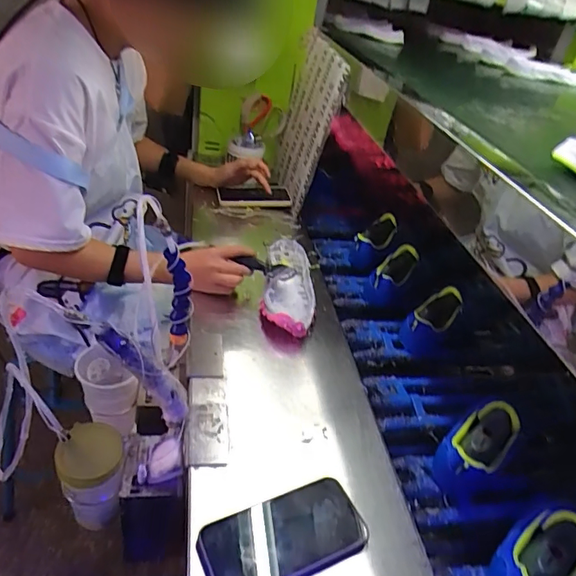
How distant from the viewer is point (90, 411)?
0.701 meters

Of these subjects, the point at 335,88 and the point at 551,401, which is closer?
the point at 551,401

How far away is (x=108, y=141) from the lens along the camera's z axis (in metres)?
0.787

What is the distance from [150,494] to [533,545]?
424 mm

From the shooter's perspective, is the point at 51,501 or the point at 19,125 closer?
the point at 19,125

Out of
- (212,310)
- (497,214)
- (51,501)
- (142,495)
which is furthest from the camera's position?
(51,501)

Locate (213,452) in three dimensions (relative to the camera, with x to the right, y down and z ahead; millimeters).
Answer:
(-88, 192, 560)

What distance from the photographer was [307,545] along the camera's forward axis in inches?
18.93

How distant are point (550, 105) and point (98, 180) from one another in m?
1.102

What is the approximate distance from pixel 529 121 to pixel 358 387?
975 mm

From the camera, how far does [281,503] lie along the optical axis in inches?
19.95

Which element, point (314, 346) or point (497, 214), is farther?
point (497, 214)

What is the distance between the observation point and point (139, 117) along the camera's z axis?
109.3 cm

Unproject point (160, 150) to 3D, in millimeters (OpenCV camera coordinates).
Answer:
(-297, -321, 1116)

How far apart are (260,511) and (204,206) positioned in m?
0.743

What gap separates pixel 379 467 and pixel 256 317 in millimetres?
312

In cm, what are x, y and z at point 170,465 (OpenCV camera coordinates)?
(-14.1, 21.1, 57.1)

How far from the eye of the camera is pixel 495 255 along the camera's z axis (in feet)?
3.750

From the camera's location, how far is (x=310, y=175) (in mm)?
1079

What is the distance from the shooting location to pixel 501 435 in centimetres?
58.5

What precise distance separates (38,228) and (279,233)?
0.509m

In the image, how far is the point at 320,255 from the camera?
108.9cm

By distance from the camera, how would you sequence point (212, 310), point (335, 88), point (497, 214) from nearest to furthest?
1. point (212, 310)
2. point (335, 88)
3. point (497, 214)
